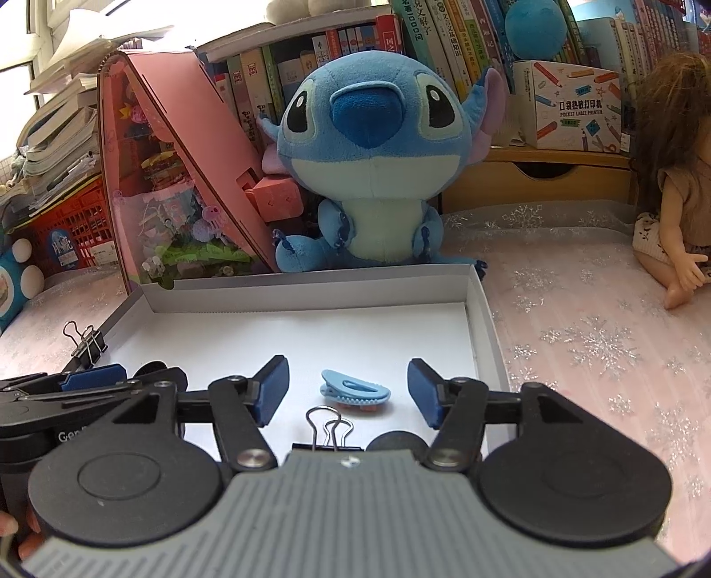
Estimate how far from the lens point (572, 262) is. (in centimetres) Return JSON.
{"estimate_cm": 25.2}
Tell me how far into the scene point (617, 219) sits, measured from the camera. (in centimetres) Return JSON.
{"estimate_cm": 27.1}
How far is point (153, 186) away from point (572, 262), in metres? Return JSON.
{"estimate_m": 0.386}
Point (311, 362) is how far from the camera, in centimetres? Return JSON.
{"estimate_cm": 21.0}
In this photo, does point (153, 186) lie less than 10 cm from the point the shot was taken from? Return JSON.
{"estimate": false}
